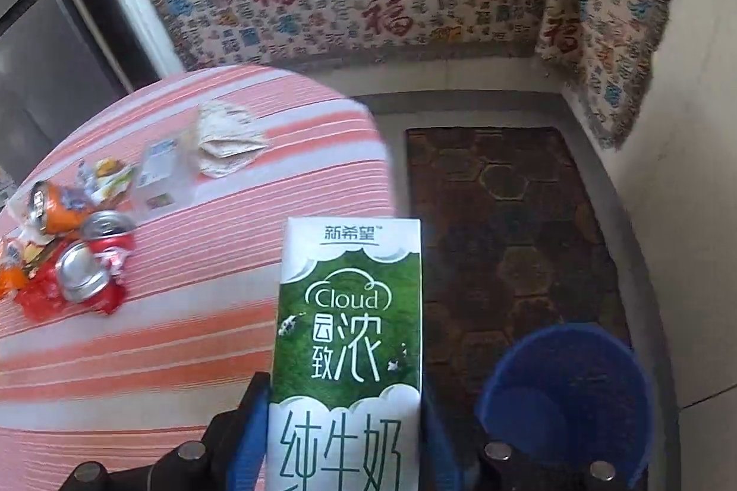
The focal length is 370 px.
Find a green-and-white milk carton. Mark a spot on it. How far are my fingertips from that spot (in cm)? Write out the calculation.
Where the fingertips would meet: at (346, 383), depth ≈ 12.9 cm
Green-and-white milk carton: at (344, 395), depth ≈ 10.6 cm
Ahead = object depth - fingertip depth = 10.6 - 12.9 = -2.3 cm
Right of the fingertips ≈ -0.1 cm
Down from the fingertips ≈ -0.3 cm
Total distance = sqrt(ahead^2 + right^2 + down^2) = sqrt((-2.3)^2 + (-0.1)^2 + (-0.3)^2) = 2.3 cm
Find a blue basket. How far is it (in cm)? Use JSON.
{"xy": [567, 401], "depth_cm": 50.6}
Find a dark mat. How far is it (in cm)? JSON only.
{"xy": [510, 229], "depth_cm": 74.7}
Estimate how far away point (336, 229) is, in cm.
12.3
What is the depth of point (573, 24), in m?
0.545
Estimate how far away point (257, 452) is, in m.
0.094
